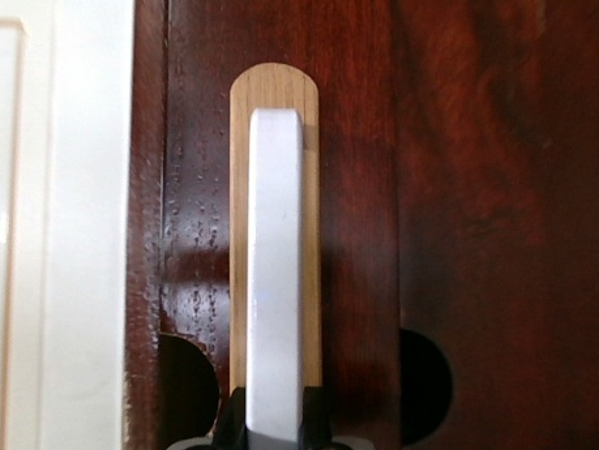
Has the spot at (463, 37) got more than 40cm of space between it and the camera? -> Nope.
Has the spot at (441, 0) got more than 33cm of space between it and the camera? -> Nope.
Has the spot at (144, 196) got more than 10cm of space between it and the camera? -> Yep.
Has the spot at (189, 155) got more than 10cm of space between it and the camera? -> Yep.
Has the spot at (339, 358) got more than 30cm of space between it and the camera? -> Nope.
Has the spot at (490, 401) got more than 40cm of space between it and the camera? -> Nope.
